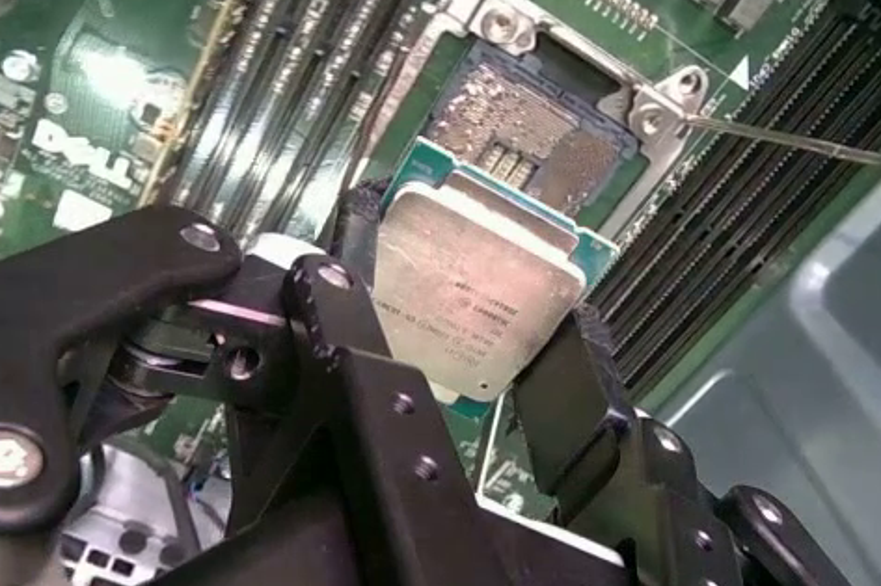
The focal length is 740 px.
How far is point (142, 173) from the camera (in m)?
0.201
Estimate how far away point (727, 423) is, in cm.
21.6
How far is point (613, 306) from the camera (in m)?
0.222
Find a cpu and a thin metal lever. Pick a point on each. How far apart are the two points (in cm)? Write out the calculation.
Cpu: at (472, 281), depth ≈ 14.9 cm
Thin metal lever: at (807, 144), depth ≈ 14.6 cm
Offset in the image plane ≈ 7.2 cm
Depth offset = 14.9 − 14.6 = 0.3 cm
Distance = √(offset in the image plane² + depth offset²) = √(7.2² + 0.3²) = 7.2 cm
